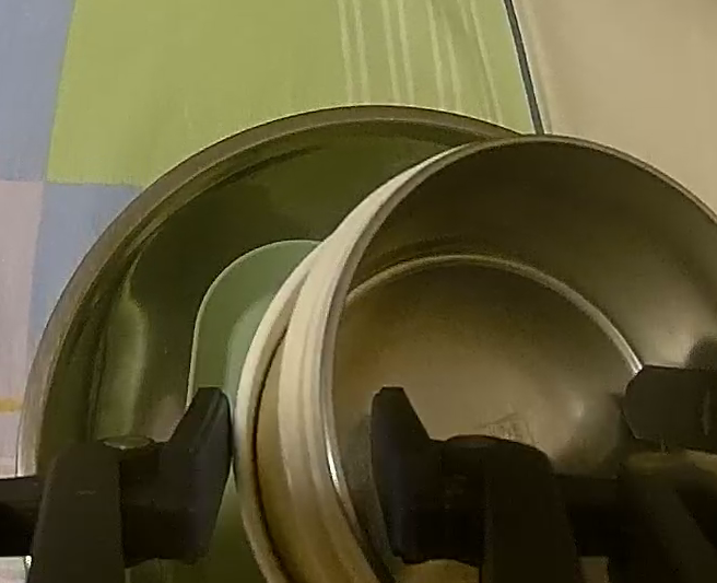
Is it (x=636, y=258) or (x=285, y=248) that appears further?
(x=285, y=248)

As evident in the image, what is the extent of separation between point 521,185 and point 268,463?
83 mm

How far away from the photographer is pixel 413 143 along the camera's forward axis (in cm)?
23.8

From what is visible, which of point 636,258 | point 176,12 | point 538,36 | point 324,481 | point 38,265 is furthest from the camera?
point 538,36

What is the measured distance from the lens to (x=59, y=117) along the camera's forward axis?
244mm

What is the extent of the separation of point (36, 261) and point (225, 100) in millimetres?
84

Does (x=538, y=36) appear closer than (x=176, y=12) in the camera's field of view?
No

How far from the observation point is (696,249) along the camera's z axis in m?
0.175

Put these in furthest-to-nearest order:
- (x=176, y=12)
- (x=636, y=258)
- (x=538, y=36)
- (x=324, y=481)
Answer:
(x=538, y=36), (x=176, y=12), (x=636, y=258), (x=324, y=481)

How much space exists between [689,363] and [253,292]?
119 millimetres

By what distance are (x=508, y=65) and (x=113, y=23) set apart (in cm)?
14.9

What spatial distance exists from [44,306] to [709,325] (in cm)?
17.8

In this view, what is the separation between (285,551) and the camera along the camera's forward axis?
130 mm

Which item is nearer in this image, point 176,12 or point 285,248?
point 285,248

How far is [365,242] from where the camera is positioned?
0.446ft

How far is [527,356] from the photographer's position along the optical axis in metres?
0.193

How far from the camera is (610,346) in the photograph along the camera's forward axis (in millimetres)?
195

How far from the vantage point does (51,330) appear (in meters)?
0.188

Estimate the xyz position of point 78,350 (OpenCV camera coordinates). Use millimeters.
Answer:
(-68, 15, 189)

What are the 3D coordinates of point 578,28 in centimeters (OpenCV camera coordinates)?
(9.4, -10.8, 32.0)

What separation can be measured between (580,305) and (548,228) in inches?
0.93

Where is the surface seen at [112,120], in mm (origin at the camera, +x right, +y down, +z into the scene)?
(-79, -54, 249)

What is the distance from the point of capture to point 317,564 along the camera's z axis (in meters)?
0.125
